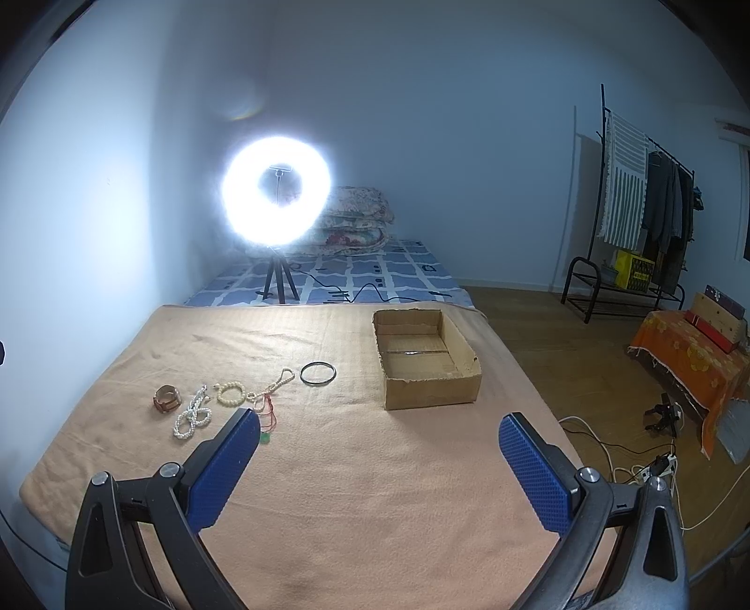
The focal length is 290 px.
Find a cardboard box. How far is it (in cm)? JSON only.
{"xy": [431, 367], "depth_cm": 56.9}
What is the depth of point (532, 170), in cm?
160.9
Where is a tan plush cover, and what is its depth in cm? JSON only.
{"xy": [363, 505], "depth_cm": 31.3}
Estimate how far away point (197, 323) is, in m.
0.693
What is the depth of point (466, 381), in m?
0.449
